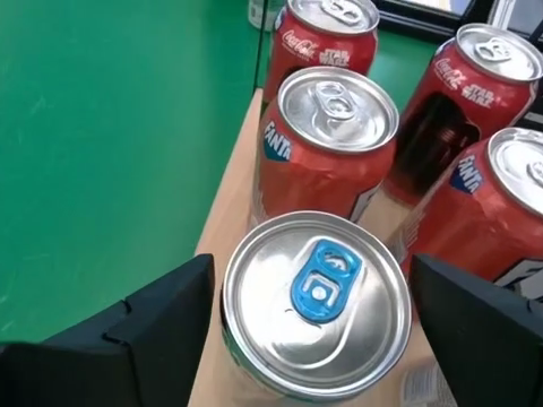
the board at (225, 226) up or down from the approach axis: down
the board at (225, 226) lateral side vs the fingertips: left
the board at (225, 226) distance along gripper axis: 5.7 in
